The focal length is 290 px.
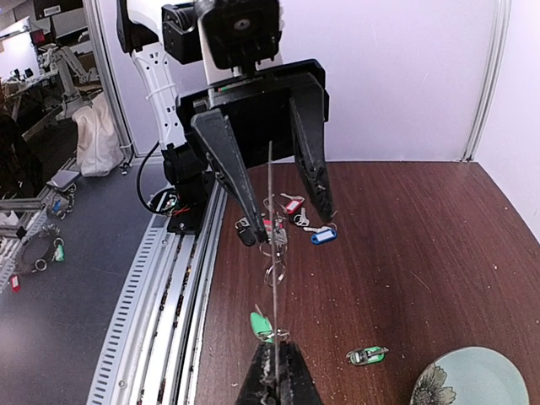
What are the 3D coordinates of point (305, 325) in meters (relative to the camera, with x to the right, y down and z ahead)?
(0.045, 0.179, 0.385)

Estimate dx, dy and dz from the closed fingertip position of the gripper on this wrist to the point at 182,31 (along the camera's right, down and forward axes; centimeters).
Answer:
(-8.6, -21.2, 13.4)

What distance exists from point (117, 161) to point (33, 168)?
5.859ft

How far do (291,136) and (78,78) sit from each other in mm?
1314

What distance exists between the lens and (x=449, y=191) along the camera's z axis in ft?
1.943

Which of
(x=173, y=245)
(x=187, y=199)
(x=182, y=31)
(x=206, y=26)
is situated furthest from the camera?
(x=187, y=199)

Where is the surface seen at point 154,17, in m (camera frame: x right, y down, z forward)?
(-0.153, -0.236, 0.296)

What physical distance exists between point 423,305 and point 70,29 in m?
5.858

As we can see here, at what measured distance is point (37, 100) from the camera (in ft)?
9.594

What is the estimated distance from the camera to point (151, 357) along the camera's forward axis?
348 millimetres

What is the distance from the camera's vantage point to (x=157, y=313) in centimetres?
40.2

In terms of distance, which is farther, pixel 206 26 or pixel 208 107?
pixel 208 107

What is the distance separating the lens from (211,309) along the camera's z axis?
1.348 feet

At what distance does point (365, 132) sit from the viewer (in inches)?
28.47

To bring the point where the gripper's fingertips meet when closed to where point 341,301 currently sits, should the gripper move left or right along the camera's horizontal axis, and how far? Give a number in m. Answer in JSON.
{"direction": "right", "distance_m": 0.102}

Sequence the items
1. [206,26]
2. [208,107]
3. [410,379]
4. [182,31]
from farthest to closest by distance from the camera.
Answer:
[410,379] > [182,31] > [208,107] > [206,26]

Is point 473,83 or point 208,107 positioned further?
point 473,83

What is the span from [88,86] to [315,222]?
1164 mm

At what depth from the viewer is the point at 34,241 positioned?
1.695ft

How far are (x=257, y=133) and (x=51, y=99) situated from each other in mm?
4754

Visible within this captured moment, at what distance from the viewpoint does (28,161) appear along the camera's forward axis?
1672mm

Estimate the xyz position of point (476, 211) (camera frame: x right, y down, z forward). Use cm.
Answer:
(45.7, 2.4, 53.6)

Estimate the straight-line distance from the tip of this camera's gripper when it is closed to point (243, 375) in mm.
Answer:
300

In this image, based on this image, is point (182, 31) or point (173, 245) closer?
point (182, 31)

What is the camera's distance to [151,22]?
12.30 inches

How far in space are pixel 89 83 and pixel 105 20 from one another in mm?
643

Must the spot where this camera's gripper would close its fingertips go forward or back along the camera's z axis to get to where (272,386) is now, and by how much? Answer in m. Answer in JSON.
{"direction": "back", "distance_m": 0.024}
